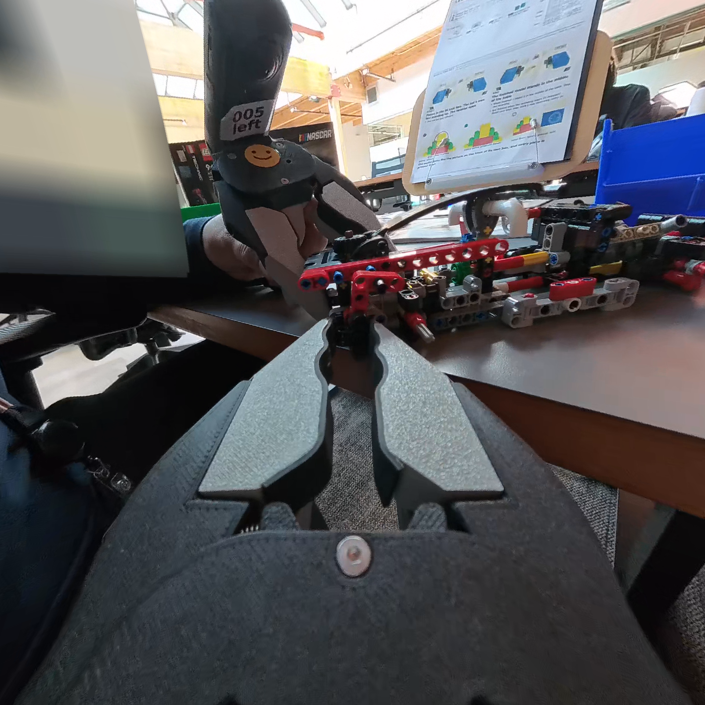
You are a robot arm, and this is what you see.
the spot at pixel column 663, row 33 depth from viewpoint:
414.6 cm
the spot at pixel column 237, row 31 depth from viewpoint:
14.9 cm
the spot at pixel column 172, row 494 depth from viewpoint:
6.2 cm
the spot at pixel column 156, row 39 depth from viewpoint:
428.9 cm
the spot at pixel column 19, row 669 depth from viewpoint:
12.9 cm
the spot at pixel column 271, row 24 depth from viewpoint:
15.5 cm
